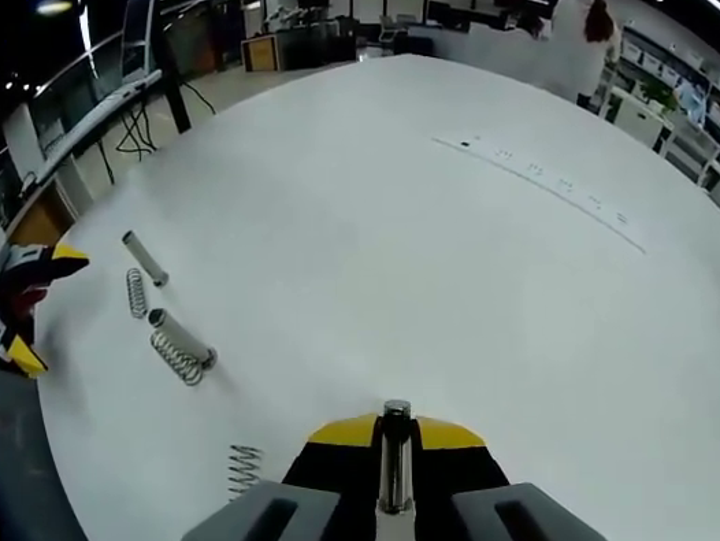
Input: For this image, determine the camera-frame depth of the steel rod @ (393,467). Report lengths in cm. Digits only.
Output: 10.8
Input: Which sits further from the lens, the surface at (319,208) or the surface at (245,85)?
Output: surface at (245,85)
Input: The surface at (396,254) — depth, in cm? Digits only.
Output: 21.3
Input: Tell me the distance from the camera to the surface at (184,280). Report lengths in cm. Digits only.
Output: 21.2
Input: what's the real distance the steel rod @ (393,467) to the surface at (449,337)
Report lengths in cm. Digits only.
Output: 8.8
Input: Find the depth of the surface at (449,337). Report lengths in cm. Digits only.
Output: 16.9
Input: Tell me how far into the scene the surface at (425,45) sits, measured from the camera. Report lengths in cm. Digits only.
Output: 318.6
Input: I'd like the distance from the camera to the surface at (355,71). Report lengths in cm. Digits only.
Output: 60.0
